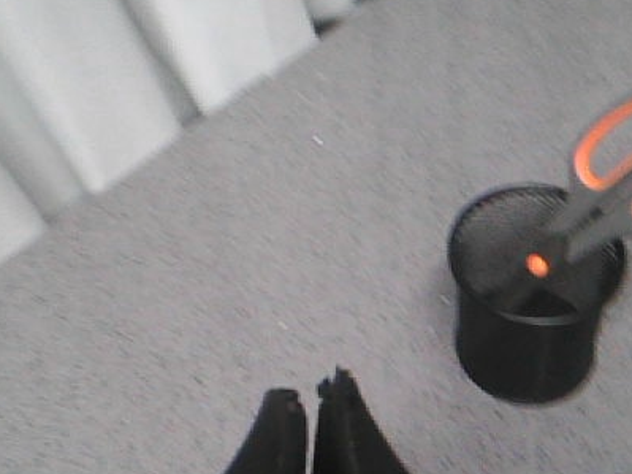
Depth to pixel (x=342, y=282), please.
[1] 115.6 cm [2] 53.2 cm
2

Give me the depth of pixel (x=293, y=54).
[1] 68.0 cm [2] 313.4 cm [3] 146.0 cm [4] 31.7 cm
1

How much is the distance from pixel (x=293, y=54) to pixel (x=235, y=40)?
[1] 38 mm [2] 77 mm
2

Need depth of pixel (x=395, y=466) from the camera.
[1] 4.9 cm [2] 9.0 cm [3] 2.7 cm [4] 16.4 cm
2

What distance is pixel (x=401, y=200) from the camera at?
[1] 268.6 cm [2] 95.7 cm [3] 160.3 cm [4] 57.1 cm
4

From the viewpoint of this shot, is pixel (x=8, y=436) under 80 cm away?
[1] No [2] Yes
2

